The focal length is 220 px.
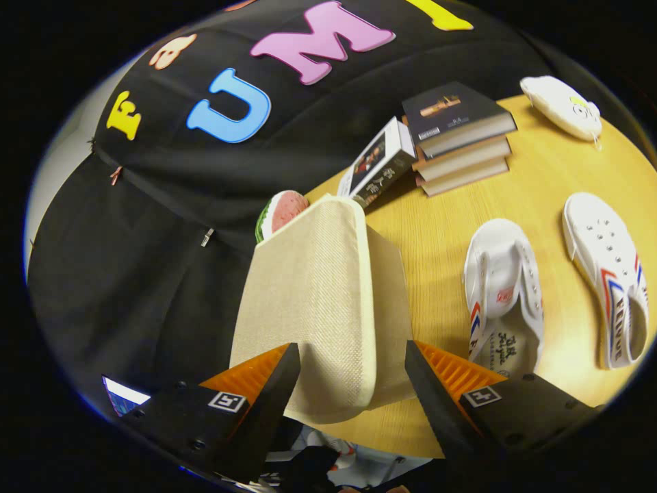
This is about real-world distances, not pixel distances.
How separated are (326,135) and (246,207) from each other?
0.54 m

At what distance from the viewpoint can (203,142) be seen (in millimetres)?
723

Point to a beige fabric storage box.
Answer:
(320,287)

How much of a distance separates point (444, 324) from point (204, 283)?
1077 millimetres

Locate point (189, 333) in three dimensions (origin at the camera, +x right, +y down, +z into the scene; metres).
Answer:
(-0.671, 0.449, 0.834)

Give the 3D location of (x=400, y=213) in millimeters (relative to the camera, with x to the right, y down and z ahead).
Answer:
(141, -76, 423)

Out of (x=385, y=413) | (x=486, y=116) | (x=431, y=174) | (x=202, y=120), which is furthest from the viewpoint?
(x=202, y=120)

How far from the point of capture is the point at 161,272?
2.813 ft

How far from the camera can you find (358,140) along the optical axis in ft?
2.29

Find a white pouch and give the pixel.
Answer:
[563, 106]

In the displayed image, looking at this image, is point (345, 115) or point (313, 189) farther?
point (313, 189)

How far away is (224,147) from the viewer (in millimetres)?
750

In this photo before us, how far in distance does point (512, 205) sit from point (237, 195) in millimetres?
1018

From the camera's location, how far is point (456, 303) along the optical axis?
0.26m

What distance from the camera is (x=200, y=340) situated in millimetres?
854

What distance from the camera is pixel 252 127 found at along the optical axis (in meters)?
0.68

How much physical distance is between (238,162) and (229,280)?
26.22 inches

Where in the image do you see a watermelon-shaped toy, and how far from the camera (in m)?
[282, 209], 0.669 m

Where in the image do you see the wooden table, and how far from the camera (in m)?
(429, 226), 0.357 m

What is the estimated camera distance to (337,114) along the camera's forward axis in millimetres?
618

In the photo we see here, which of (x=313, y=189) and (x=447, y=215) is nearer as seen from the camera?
(x=447, y=215)
